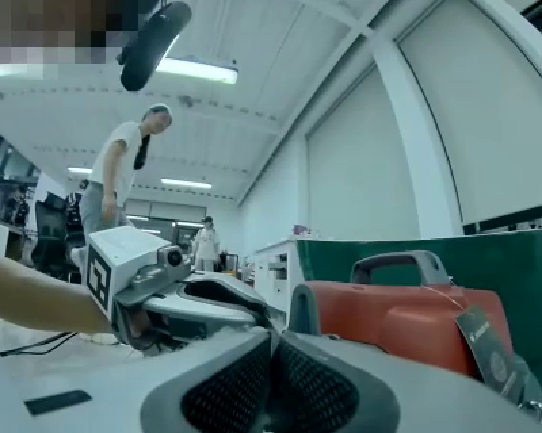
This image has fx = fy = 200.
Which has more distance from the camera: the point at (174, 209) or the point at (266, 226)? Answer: the point at (174, 209)
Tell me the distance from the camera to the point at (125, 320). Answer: 0.16 m
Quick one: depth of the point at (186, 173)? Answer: 4.72 m
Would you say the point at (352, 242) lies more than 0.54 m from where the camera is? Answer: yes
